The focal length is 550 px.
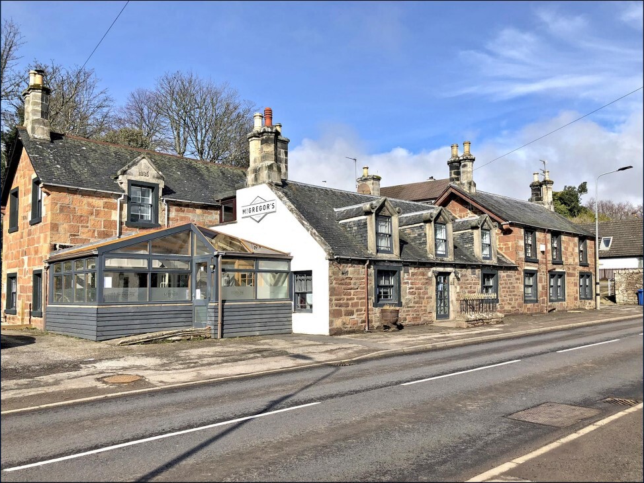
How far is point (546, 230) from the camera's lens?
34.7 m

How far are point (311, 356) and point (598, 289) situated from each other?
94.7 feet

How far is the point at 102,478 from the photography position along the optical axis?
19.5 feet

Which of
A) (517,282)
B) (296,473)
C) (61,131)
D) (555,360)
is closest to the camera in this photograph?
(296,473)

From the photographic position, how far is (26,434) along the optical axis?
7.91 m

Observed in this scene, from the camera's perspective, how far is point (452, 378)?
12000mm

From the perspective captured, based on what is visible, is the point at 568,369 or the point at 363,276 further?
the point at 363,276

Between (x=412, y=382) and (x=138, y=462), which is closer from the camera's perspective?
(x=138, y=462)

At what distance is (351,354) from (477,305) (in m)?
13.0

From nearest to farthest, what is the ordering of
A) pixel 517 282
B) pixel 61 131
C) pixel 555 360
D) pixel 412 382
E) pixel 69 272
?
pixel 412 382, pixel 555 360, pixel 69 272, pixel 517 282, pixel 61 131

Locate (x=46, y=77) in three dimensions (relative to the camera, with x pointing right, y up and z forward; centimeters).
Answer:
(-1965, 1169, 3944)

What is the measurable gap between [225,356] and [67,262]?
8560 millimetres

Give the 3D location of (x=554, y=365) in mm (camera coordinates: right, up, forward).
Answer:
(5716, -3045, 13555)

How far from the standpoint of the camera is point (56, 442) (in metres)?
7.41

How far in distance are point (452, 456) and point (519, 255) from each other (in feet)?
90.0

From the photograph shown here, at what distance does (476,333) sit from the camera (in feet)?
70.0

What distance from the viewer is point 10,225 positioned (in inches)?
1045

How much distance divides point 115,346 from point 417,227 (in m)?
15.0

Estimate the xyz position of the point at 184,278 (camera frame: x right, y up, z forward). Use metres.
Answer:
(-5.01, -1.34, 20.22)

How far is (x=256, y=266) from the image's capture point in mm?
21016

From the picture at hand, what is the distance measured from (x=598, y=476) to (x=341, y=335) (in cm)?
1490

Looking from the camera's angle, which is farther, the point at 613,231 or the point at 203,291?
the point at 613,231

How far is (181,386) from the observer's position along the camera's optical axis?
11.6 m
